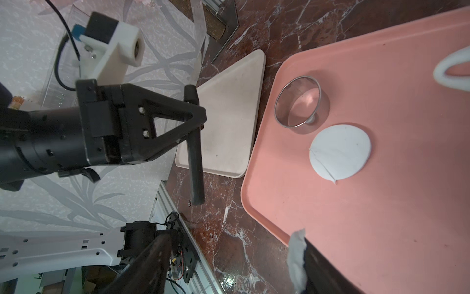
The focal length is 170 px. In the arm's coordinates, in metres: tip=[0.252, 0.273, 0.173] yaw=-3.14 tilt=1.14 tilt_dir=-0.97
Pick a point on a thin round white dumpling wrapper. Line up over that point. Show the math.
Thin round white dumpling wrapper: pixel (339, 152)
Spot straight below the gripper: (340, 232)
Offset right in the image ≈ 0.019 m
Offset up in the image ≈ 0.083 m
Image right, in the arm's axes = (cos(yaw), sin(yaw)) = (cos(-3.14), sin(-3.14)) = (-1.000, -0.002)
Image up, in the arm's axes = (-sin(yaw), cos(yaw)) = (0.002, -1.000)
Move = offset right × image right + offset up × image up = 0.019 × (-1.000, -0.002) + 0.083 × (0.002, -1.000) = (-0.019, -0.083) m
Goal = tip + move = (0.252, 0.273) + (-0.019, -0.083) = (0.233, 0.190) m
Distance to move = √((-0.019)² + (-0.083)²) = 0.085 m
Lined up before the move (within 0.02 m)? 0.085 ≥ 0.02, so no
